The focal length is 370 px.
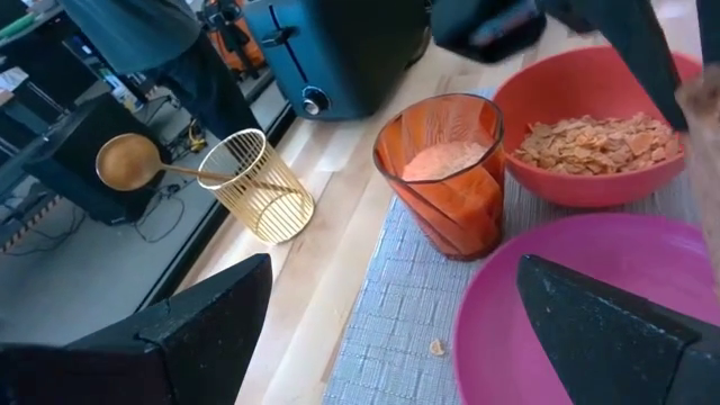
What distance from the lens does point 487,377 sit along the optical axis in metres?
0.234

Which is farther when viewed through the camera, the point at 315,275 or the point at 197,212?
the point at 197,212

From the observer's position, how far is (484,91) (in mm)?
432

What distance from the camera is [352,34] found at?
41.5 centimetres

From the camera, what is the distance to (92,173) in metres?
1.962

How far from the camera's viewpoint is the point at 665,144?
27.1cm

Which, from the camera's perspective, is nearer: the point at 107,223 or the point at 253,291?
the point at 253,291

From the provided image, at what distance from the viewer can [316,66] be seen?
429 mm

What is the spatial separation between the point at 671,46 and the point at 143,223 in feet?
7.961

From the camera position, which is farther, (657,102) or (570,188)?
(570,188)

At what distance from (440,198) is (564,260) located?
4.38 inches

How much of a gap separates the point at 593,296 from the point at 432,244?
238 mm

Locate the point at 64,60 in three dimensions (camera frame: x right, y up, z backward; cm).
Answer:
(-241.5, 118.0, -292.0)

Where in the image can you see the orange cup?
(442, 170)

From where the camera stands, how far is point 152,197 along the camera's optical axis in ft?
7.567

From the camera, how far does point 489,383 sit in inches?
9.15

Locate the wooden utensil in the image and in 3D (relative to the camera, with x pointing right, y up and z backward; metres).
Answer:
[142, 163], at (-0.191, 0.037, -0.313)

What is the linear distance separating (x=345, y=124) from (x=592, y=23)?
1.219 feet

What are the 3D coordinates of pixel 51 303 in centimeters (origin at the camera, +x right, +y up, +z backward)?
(-172.7, -53.7, -199.8)
